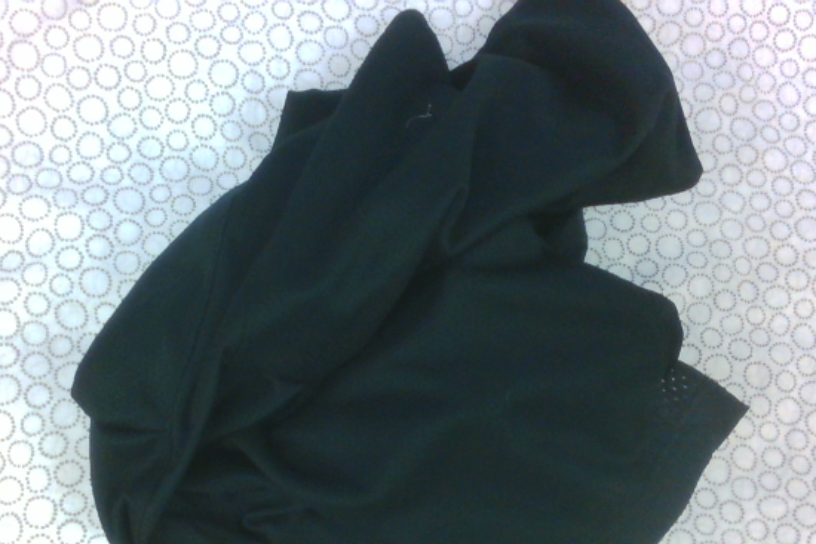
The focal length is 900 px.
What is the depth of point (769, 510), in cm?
49.0
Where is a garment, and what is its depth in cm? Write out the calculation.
Location: (392, 429)
Endpoints: (235, 188), (688, 498)
Span in pixels = sqrt((688 - 235)^2 + (498 - 188)^2) = 549 px
True span ≈ 26.4 cm
Distance = focal length * true span / span in pixels = 900 * 26.4 / 549 = 43.3 cm
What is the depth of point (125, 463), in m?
0.41
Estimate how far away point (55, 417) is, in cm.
49.5
